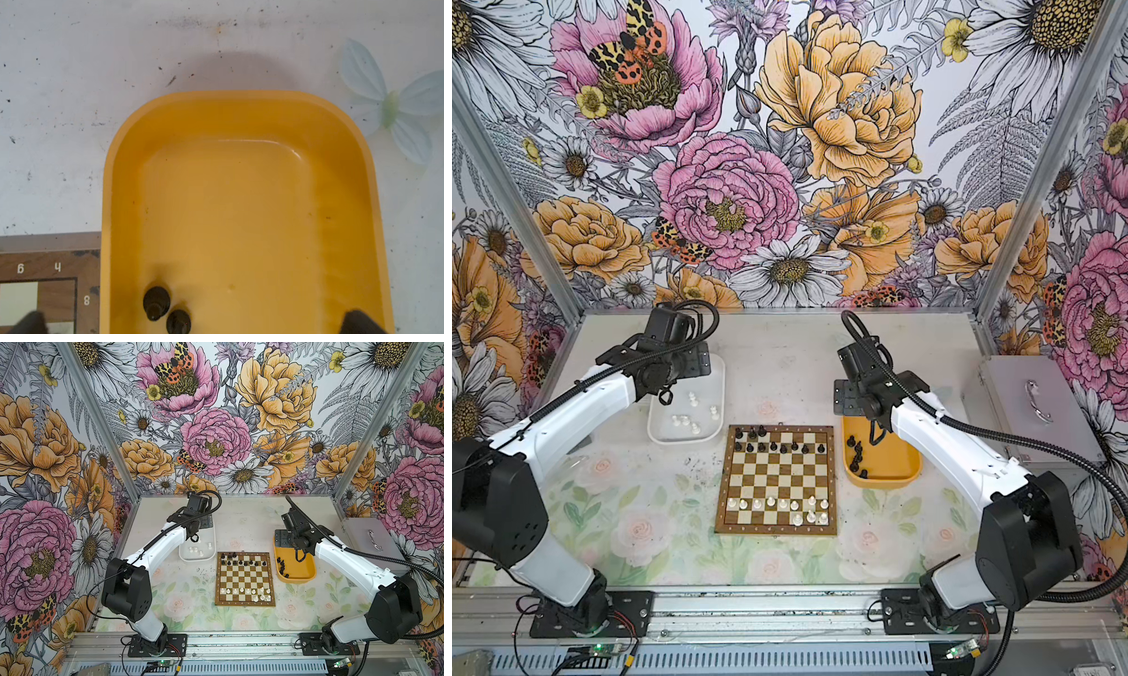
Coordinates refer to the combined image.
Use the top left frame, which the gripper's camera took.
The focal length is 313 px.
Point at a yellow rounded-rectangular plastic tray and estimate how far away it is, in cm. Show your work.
Location: (123, 167)
Edges: (100, 252), (385, 252)
Apparent span = 385 - 100 = 285 px
True span ~ 16.4 cm
Depth = focal length * true span / apparent span = 313 * 16.4 / 285 = 18.0 cm
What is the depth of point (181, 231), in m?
0.24
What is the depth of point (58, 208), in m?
0.24
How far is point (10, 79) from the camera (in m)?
0.26
